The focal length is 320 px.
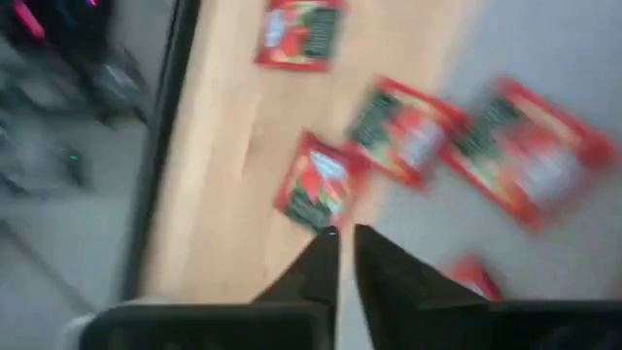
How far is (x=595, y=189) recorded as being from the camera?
0.572 feet

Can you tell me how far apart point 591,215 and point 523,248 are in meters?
0.039

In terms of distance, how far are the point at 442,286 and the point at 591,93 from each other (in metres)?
0.187

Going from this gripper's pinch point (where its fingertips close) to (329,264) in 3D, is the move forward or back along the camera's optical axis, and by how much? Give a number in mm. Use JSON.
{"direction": "back", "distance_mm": 35}

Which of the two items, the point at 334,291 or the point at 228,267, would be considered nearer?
the point at 334,291

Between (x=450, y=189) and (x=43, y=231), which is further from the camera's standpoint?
(x=43, y=231)

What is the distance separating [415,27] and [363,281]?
0.669ft

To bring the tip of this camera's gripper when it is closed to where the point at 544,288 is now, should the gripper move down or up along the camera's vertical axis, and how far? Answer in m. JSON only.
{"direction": "down", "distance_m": 0.046}

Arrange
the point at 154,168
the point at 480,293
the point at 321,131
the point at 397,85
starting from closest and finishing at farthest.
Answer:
the point at 480,293 → the point at 397,85 → the point at 321,131 → the point at 154,168

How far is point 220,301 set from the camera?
32.9cm

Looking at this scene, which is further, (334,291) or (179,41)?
(179,41)

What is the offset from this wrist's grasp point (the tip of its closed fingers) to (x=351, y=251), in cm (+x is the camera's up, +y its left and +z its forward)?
(-3.8, -1.9, 13.6)

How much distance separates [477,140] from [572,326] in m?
0.187

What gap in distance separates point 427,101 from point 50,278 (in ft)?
10.266

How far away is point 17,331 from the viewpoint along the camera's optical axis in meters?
2.604

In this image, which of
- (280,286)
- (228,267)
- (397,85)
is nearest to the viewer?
(280,286)

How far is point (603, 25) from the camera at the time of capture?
174 mm

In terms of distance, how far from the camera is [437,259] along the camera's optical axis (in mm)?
213

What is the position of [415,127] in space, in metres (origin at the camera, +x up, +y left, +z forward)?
(0.035, -0.071, 0.218)

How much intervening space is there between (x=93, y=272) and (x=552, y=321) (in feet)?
8.631

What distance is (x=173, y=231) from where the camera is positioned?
0.355 metres

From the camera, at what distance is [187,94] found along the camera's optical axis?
0.347 meters

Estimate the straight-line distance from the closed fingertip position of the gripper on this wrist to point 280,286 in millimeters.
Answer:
49

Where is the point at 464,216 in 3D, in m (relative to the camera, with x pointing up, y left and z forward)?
(-0.025, -0.099, 0.206)

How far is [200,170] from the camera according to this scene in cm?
33.5

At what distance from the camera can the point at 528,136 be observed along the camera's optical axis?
0.186 metres

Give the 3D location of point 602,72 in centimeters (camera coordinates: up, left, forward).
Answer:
(5.9, -16.1, 17.4)
